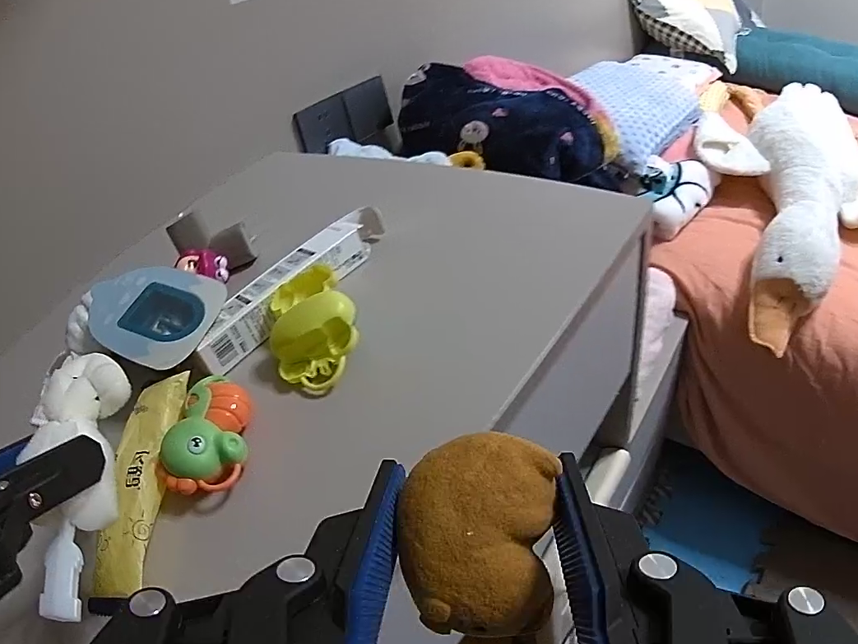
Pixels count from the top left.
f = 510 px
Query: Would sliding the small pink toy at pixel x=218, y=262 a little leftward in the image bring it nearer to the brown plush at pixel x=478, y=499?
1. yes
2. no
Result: 2
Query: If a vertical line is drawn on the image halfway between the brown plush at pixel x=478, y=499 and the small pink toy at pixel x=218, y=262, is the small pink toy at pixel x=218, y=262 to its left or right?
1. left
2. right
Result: 1
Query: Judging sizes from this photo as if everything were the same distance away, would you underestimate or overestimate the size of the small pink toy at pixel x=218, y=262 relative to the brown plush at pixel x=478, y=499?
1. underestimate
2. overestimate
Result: 1
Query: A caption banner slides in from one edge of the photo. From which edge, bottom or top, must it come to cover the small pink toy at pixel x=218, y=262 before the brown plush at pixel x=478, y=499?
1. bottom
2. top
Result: 2
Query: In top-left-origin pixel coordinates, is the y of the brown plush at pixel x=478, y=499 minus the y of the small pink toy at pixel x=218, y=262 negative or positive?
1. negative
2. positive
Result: 2
